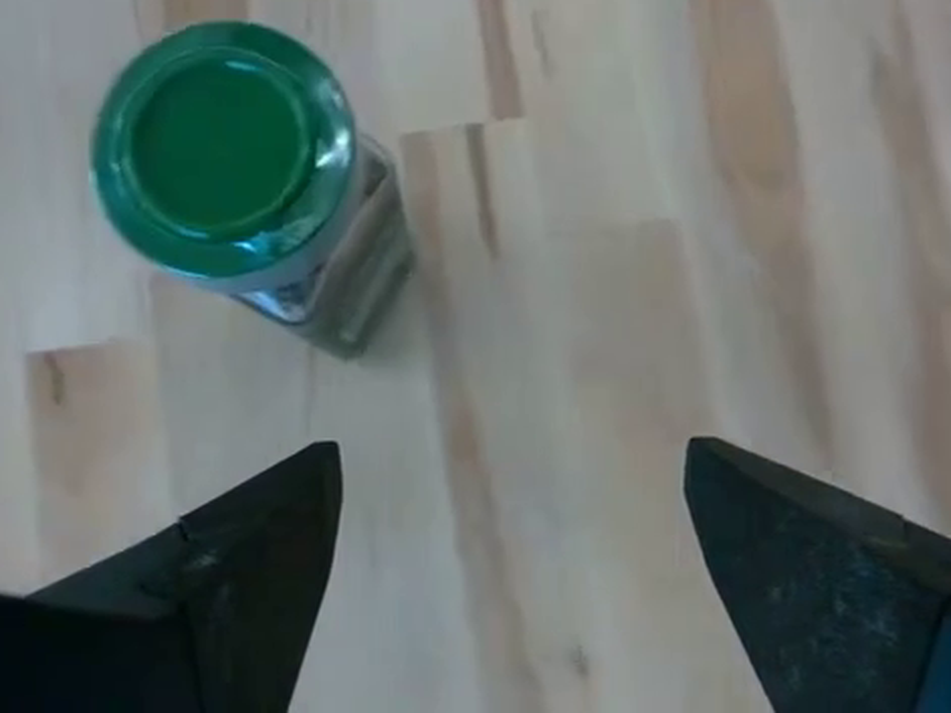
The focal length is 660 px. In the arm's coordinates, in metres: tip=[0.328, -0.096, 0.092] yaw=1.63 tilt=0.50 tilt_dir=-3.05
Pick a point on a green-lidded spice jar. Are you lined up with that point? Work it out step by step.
Green-lidded spice jar: at (223, 148)
Where the gripper would land: (489, 461)
Offset right in the image ~ -0.046 m
Offset up in the image ~ 0.050 m
Image right, in the arm's axes = (cos(yaw), sin(yaw)) = (cos(1.63), sin(1.63)) = (-0.059, 0.998)
Image up, in the arm's axes = (-sin(yaw), cos(yaw)) = (-0.998, -0.059)
Move = offset right * image right + offset up * image up = -0.046 * (-0.059, 0.998) + 0.050 * (-0.998, -0.059) = (-0.047, -0.049) m
Goal = tip + move = (0.328, -0.096) + (-0.047, -0.049) = (0.281, -0.145) m
Length of the move = sqrt((-0.047)**2 + (-0.049)**2) = 0.068 m
Lined up (within 0.02 m)? 0.068 >= 0.02, so no
